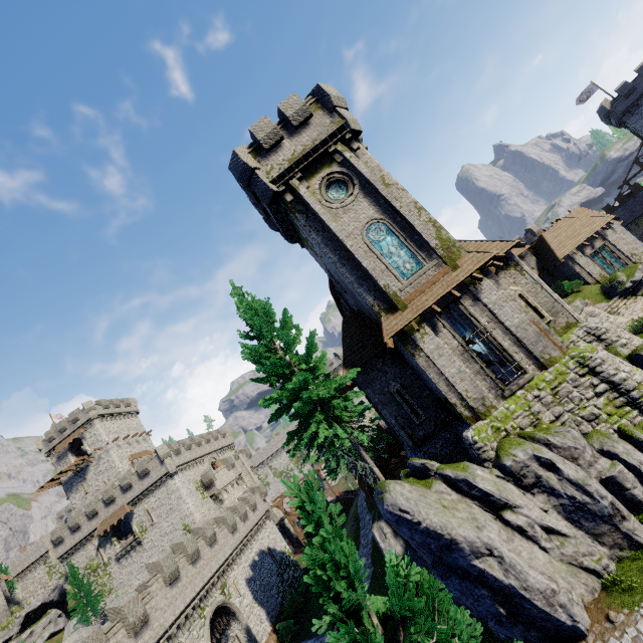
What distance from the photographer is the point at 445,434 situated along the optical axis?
1773 centimetres

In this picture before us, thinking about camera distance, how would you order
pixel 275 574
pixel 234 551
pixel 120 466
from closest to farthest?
pixel 234 551 < pixel 275 574 < pixel 120 466

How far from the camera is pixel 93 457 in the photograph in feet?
170

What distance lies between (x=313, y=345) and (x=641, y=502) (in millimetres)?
13852

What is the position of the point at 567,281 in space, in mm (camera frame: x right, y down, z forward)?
(25142, -4062, 32906)

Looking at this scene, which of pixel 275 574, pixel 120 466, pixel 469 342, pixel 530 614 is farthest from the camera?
pixel 120 466

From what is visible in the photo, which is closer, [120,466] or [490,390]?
[490,390]

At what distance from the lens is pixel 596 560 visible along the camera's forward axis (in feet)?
36.0

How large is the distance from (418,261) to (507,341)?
5.90m

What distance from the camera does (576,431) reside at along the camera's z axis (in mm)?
13164

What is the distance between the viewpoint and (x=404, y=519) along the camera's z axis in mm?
13047

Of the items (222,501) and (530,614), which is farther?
(222,501)

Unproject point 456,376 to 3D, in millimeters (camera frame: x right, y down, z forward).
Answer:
(6525, 2644, 15523)

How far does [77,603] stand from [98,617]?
511 cm

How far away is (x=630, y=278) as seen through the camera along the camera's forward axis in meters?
27.2

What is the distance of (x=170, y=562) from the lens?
24.4 metres

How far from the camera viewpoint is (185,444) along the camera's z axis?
161 feet

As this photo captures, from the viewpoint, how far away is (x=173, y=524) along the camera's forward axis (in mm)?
42750

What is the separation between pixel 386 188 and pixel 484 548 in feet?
54.8

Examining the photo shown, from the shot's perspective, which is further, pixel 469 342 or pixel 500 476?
pixel 469 342

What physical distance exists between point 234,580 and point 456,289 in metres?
32.7

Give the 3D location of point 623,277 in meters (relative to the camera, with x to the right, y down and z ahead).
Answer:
(26.15, -3.79, 27.84)

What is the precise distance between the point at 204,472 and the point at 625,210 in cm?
7525
